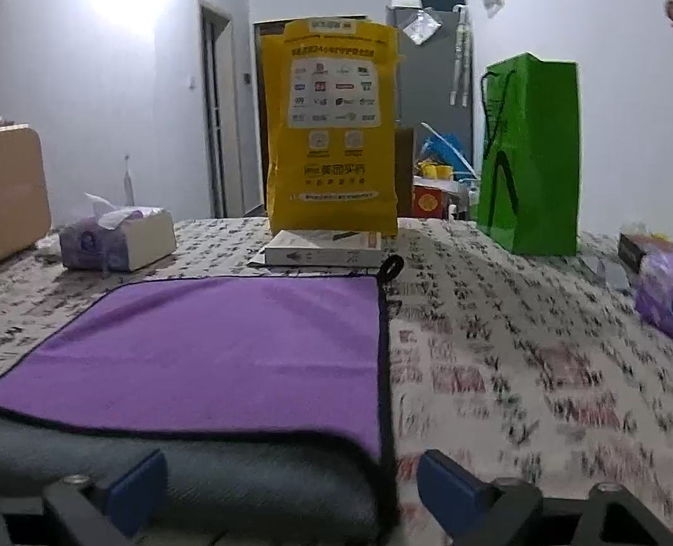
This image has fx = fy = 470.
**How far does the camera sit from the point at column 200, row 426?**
24 centimeters

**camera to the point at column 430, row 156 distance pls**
280 centimeters

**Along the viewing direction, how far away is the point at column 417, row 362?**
31 centimeters

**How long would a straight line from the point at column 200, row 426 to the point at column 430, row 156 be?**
277 centimeters

